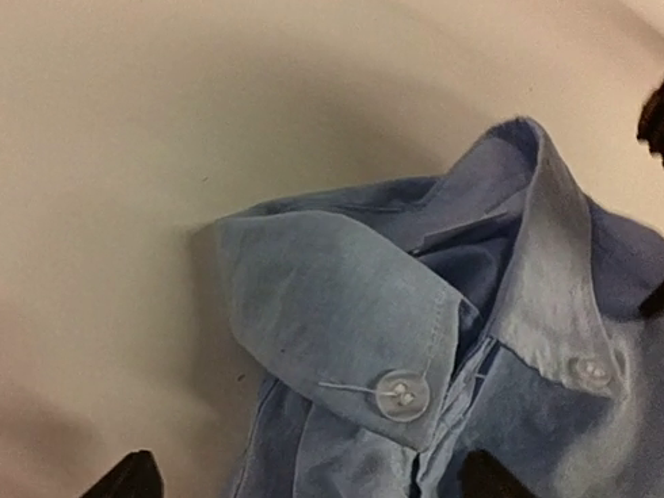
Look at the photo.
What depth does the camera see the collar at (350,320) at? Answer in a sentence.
It's roughly 0.140 m from the lens.

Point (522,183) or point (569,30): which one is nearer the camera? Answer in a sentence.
Point (522,183) is closer to the camera.

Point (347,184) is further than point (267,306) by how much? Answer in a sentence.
Point (347,184) is farther by 0.037 m.

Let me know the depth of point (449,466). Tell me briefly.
0.151 m from the camera.

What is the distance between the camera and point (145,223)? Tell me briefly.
About 0.162 m from the camera.

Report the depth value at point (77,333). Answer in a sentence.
Point (77,333) sits about 0.143 m away.

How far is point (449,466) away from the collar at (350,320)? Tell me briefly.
Estimated: 0.068 m.

